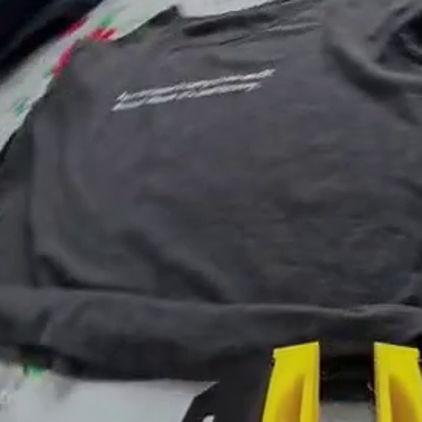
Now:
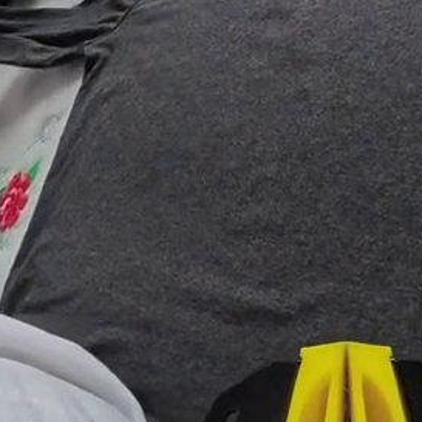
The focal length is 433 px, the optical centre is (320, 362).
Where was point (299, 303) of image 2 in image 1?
[112, 354]
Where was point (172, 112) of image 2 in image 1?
[61, 200]
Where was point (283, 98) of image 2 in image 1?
[133, 193]
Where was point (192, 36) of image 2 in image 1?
[88, 138]
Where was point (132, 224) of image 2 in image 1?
[17, 289]
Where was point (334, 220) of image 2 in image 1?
[146, 289]
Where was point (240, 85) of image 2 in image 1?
[108, 182]
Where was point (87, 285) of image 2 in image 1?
out of view
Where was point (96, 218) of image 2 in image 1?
out of view
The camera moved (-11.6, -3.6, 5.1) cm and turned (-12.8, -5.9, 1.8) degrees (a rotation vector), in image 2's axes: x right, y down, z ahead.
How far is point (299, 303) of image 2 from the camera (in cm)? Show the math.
In image 1: (112, 354)
Lens distortion: too large to triangulate
Estimated depth ≈ 27.0 cm
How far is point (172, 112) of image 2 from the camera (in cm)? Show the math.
In image 1: (61, 200)
Lens distortion: too large to triangulate
Estimated depth ≈ 32.7 cm
